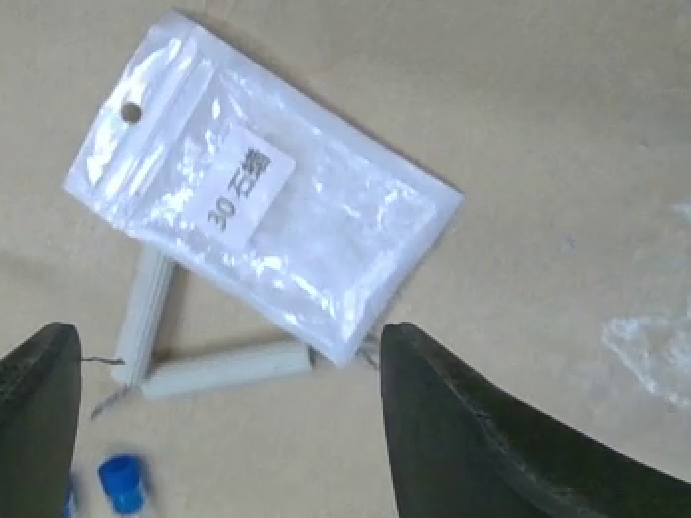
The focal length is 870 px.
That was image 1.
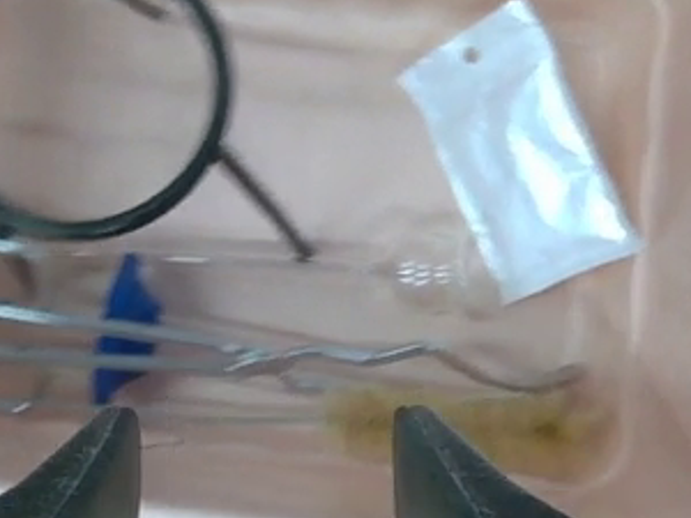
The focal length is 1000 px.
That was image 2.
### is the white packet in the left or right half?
right

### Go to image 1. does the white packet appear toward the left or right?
left

